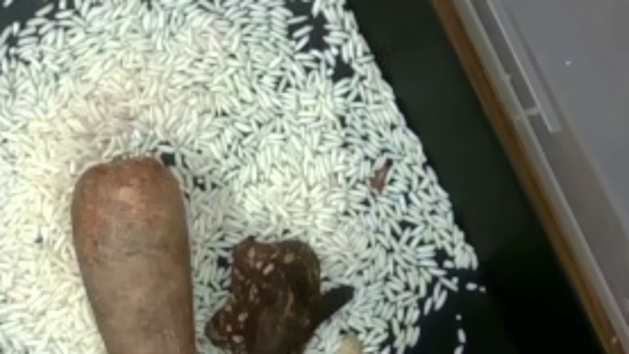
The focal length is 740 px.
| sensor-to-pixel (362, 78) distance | 10 inches |
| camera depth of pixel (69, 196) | 9 inches |
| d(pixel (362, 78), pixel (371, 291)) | 3 inches |
